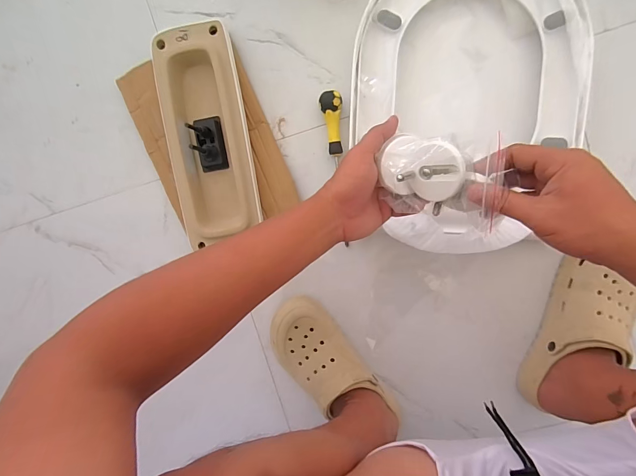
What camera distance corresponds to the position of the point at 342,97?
1.694 feet

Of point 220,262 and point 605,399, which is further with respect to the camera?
point 605,399

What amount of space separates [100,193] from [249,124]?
28.2 cm

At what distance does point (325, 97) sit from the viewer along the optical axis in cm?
49.4

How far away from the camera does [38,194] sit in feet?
1.766

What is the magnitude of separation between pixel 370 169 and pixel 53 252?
549 millimetres

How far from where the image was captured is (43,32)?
0.507m

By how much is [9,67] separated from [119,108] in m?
0.152

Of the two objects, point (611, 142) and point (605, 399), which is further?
point (611, 142)

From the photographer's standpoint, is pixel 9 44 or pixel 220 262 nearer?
pixel 220 262

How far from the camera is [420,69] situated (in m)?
0.480

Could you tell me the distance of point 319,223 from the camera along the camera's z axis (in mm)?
324

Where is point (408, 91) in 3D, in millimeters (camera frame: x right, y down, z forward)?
(130, -213, 482)

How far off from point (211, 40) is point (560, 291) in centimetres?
63.1

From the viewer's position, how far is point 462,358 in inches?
22.33

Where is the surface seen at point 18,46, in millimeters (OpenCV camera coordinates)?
(-453, -289, 504)

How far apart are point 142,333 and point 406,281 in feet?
1.371

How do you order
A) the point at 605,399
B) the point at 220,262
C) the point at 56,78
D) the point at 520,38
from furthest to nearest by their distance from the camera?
the point at 56,78, the point at 520,38, the point at 605,399, the point at 220,262

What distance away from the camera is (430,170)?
0.332 metres

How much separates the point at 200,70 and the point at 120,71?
0.510 ft

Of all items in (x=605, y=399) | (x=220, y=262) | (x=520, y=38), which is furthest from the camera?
(x=520, y=38)

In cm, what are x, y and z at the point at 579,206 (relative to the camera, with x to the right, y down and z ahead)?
(20.0, -2.5, 25.6)

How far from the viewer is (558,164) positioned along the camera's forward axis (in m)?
0.275
